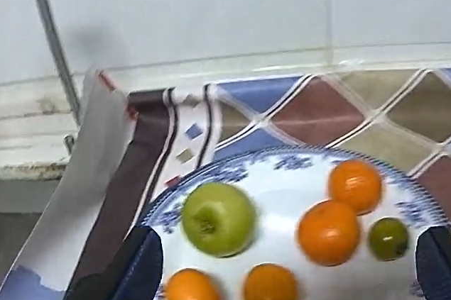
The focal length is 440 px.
<question>If the green apple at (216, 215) and the orange at (327, 228) swapped places, on which side of the orange at (327, 228) would the green apple then be in the image, right or left?</question>
<answer>right</answer>
<question>Suppose the green apple and the orange at (327, 228) swapped spots. In the image, which side of the green apple would the orange at (327, 228) then be on: left or right?</question>
<answer>left</answer>
